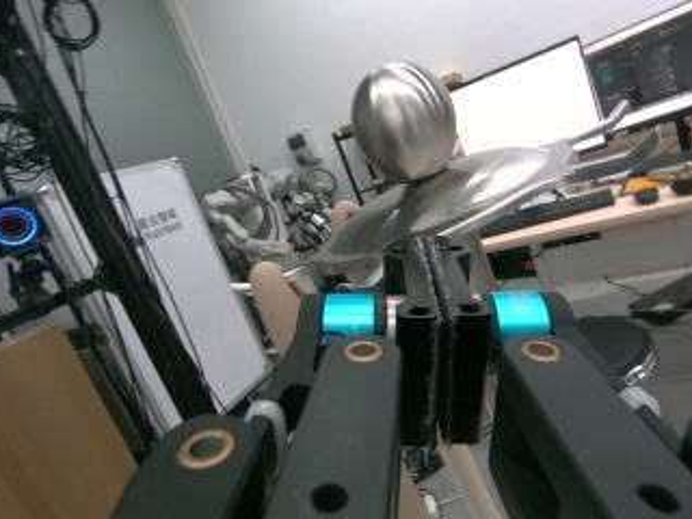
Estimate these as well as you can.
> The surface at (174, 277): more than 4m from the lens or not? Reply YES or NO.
NO.
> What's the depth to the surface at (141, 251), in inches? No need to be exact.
Its depth is about 59in.
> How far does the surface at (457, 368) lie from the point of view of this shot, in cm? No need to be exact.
Close to 8cm.
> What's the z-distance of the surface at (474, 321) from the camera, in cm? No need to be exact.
Maybe 8cm.
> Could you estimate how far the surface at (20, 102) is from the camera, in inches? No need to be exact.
Around 49in.
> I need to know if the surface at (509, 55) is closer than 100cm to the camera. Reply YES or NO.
NO.
